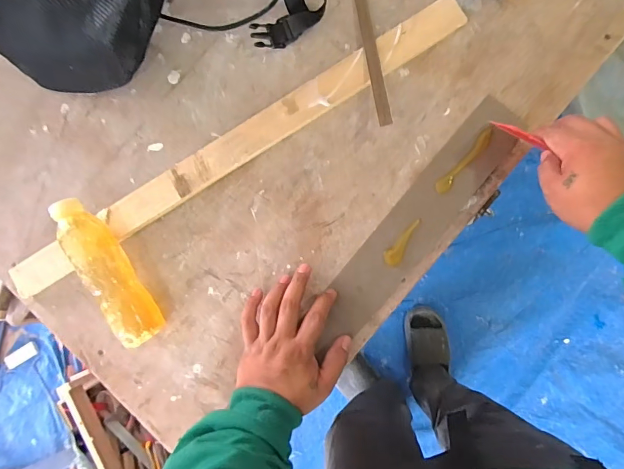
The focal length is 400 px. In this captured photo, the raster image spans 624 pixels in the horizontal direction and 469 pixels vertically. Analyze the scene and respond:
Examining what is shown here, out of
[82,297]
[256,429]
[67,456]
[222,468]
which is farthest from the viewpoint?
[67,456]

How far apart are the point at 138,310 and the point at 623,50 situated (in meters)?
1.04

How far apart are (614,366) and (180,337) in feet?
3.88

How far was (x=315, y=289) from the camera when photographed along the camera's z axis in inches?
18.86

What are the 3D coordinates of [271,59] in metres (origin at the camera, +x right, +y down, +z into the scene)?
(-0.050, -0.219, 0.504)

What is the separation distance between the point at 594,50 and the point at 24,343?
1614 mm

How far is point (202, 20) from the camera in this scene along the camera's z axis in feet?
1.71

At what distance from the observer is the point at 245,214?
0.50 meters

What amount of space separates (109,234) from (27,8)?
269 millimetres

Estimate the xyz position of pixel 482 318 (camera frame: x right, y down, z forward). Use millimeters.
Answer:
(496, 244, 1144)

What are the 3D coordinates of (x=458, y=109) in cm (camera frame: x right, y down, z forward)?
(17.5, -14.9, 46.4)

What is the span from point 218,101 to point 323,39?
15.3 centimetres

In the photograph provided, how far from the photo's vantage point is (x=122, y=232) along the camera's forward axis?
1.665 feet

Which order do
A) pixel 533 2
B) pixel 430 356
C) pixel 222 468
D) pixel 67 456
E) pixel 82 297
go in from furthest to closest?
pixel 67 456 → pixel 430 356 → pixel 82 297 → pixel 533 2 → pixel 222 468

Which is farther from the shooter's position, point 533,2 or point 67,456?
point 67,456

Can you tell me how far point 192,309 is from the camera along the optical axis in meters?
0.50

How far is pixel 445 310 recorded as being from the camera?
3.807 feet

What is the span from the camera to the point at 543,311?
1121mm

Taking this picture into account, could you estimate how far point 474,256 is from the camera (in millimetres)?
1152

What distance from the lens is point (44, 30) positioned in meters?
0.48

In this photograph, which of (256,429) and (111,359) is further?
(111,359)

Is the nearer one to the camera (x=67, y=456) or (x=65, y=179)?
(x=65, y=179)

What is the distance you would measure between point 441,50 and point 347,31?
0.386 ft
